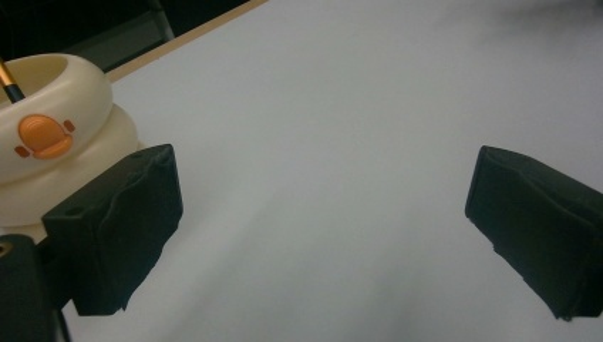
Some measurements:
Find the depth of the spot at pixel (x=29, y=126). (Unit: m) 0.145m.
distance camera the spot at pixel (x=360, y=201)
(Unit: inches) 7.9in or so.
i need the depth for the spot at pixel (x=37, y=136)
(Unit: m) Somewhere near 0.146m.
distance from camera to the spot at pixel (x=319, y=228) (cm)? 19.1cm, roughly.
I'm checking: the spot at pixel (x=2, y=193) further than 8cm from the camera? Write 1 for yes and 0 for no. 1
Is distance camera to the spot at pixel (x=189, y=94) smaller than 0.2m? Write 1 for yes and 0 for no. 0
